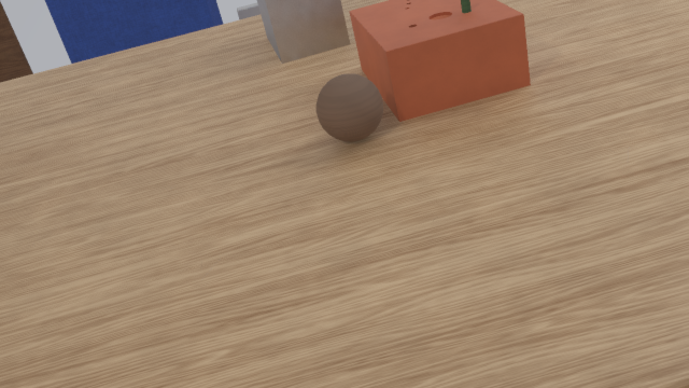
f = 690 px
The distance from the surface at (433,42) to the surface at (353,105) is 3.6 inches.
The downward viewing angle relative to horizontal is 28°.
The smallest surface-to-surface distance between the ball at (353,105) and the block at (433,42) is 0.5 inches.
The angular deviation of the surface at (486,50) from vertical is 0°.
